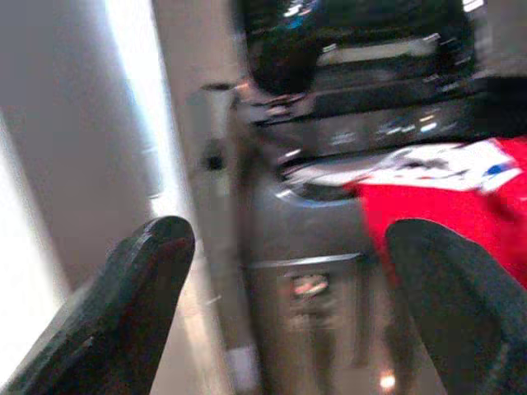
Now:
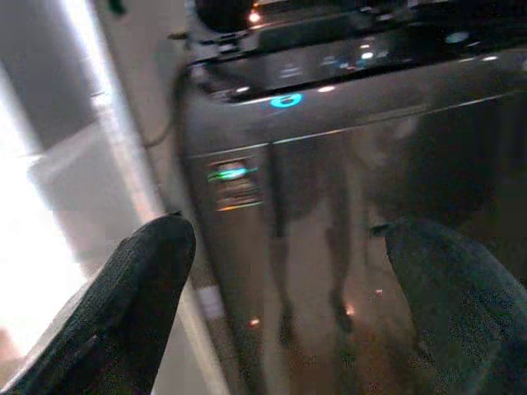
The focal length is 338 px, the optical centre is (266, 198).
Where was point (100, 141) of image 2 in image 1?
hidden
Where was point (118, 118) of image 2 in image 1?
hidden
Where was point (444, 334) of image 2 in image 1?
on the gripper
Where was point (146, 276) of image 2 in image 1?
on the gripper
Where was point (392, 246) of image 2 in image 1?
on the gripper
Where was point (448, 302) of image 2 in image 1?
on the gripper
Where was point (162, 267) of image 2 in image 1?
on the gripper
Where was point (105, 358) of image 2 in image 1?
on the gripper
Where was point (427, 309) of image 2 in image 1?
on the gripper
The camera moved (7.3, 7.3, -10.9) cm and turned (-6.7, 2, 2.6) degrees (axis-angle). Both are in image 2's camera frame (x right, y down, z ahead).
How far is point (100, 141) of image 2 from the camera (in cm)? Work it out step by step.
Same point in image 1: hidden, so can't triangulate
Depth ≈ 28.7 cm
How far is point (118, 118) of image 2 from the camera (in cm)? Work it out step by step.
Same point in image 1: hidden, so can't triangulate
Depth ≈ 32.0 cm
